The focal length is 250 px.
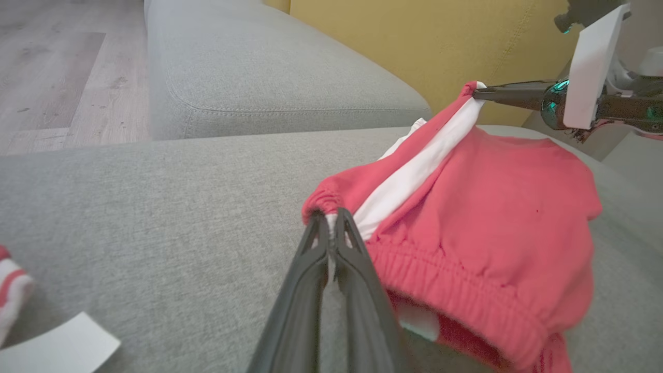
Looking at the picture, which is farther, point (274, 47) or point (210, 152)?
point (274, 47)

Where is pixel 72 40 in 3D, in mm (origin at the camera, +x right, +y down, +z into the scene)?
(-1412, -866, 1279)

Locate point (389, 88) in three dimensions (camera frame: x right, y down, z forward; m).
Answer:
(0.124, -0.236, 0.536)

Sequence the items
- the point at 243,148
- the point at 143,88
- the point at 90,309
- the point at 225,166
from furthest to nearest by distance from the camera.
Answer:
the point at 143,88 → the point at 243,148 → the point at 225,166 → the point at 90,309

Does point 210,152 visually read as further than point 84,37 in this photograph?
No

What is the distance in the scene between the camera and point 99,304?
0.327 ft

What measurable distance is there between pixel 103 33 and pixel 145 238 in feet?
6.826

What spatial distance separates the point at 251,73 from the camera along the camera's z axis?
0.407m

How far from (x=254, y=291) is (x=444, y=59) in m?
0.681

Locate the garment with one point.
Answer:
(497, 206)

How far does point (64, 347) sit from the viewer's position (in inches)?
3.35

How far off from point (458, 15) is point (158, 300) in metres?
0.733

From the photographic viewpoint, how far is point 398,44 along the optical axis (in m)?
0.698

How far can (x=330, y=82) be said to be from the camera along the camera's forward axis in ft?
1.520

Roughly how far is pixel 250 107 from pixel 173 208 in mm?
263

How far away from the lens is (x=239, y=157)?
202 mm

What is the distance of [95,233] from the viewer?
12.3 cm

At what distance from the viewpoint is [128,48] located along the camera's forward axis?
1318mm
